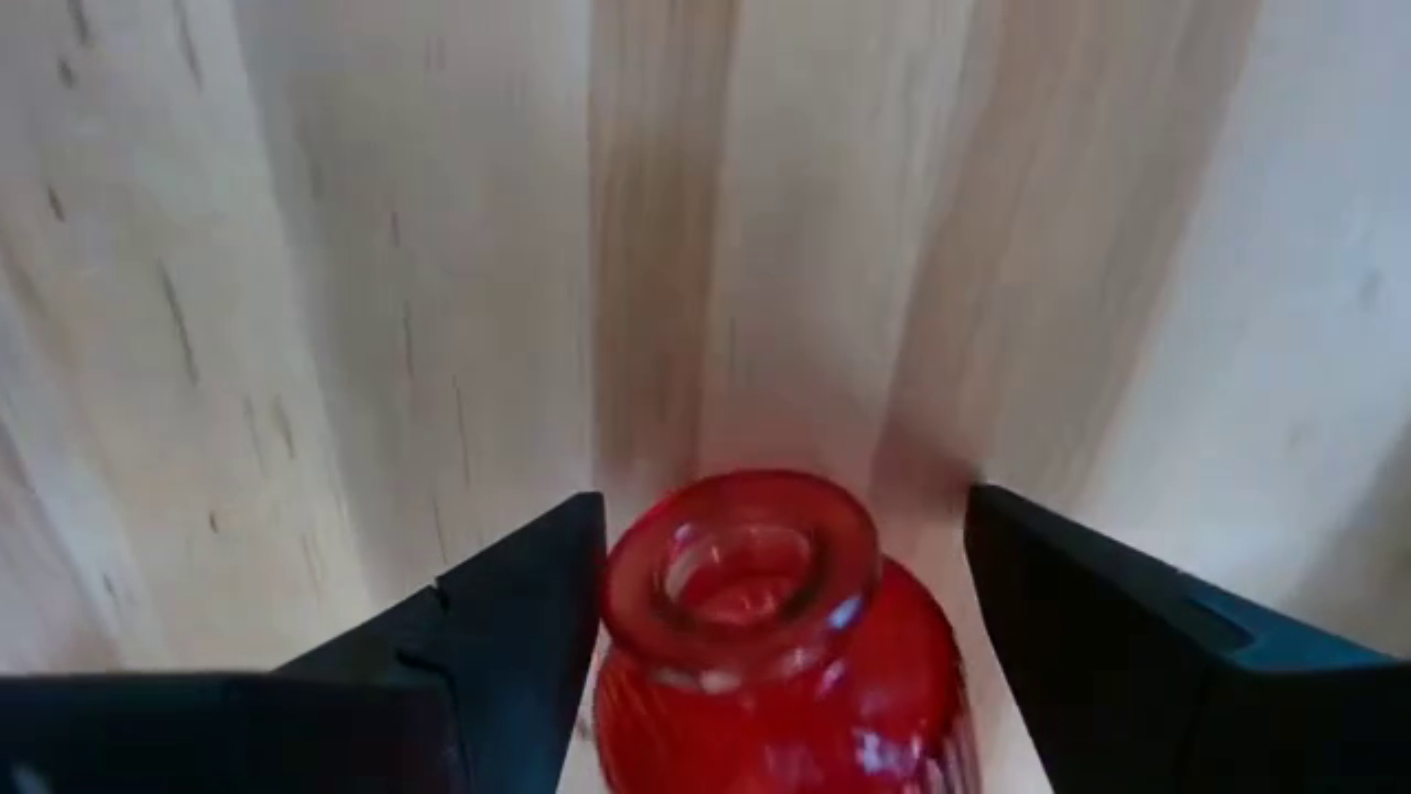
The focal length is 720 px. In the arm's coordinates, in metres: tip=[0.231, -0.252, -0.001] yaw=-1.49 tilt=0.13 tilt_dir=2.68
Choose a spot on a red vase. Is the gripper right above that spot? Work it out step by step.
Red vase: at (781, 680)
Spot straight below the gripper: (788, 519)
Gap right in the picture ~ 0.000 m
Gap up in the picture ~ -0.004 m
Picture right, in the arm's axes = (cos(yaw), sin(yaw)) = (cos(-1.49), sin(-1.49)) = (0.081, -0.997)
Picture up, in the arm's axes = (-sin(yaw), cos(yaw)) = (0.997, 0.081)
Move = gap right * picture right + gap up * picture up = 0.000 * (0.081, -0.997) + (-0.004) * (0.997, 0.081) = (-0.004, 0.000) m
New position = tip + move = (0.231, -0.252) + (-0.004, 0.000) = (0.227, -0.252) m
Length of the move = sqrt((-0.004)**2 + 0.000**2) = 0.004 m
Lined up (within 0.02 m)? 0.004 < 0.02, so yes
